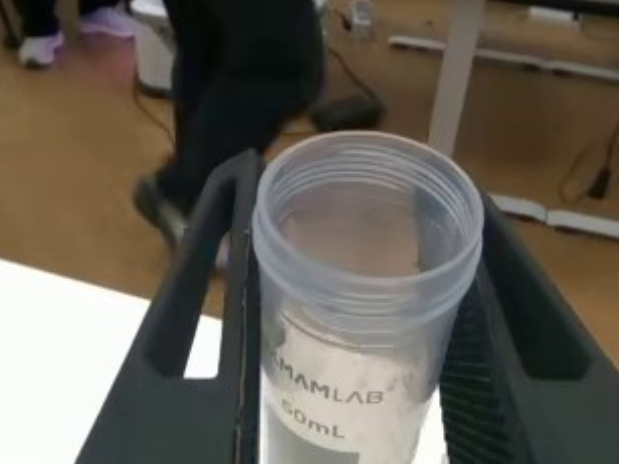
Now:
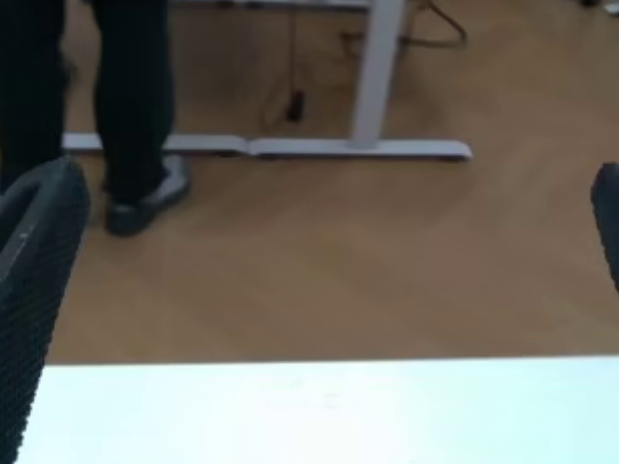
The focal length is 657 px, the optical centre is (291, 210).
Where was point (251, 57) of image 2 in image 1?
[554, 125]
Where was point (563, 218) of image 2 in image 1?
out of view
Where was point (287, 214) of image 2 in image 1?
[581, 293]
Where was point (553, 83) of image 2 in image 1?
out of view
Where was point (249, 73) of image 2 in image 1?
[551, 141]
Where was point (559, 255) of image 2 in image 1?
out of view
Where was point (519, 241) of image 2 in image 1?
out of view
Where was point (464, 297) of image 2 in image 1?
out of view
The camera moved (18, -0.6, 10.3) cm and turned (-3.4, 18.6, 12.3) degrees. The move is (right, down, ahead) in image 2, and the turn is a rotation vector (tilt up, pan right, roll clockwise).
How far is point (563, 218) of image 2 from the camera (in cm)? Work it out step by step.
Same point in image 1: out of view, so can't triangulate
Depth ≈ 158.4 cm
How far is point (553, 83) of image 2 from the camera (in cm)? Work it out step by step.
Same point in image 1: out of view, so can't triangulate
Depth ≈ 210.6 cm
